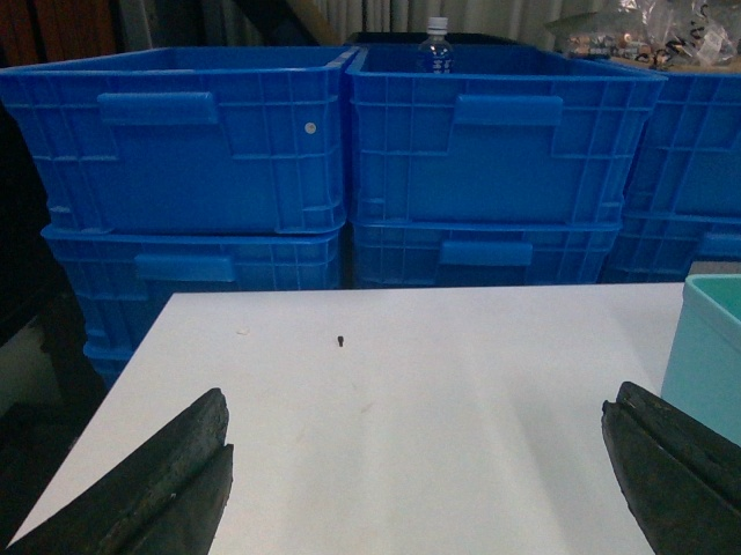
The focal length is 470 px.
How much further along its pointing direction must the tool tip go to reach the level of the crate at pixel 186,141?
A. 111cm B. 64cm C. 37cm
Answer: C
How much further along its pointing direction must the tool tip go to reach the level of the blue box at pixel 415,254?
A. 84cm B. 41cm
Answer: B
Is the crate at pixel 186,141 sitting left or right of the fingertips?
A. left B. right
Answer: A
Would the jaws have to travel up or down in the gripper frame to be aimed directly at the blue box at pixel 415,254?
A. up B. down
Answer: B
